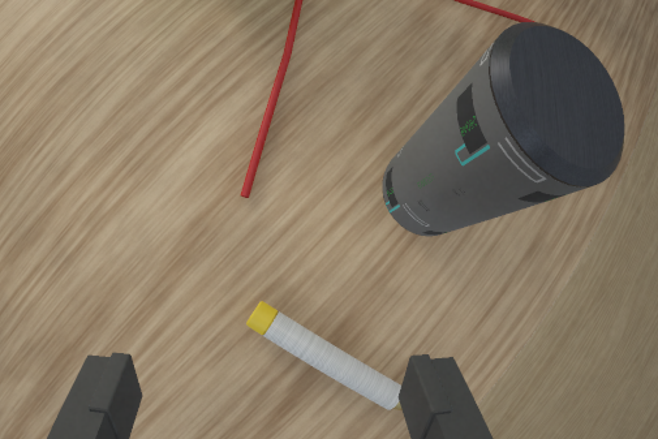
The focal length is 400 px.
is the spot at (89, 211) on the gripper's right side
no

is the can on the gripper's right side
yes

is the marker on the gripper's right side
yes

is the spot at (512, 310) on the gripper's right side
yes

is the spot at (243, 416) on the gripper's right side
no

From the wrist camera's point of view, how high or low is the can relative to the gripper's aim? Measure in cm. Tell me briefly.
Should be 7.8 cm up.

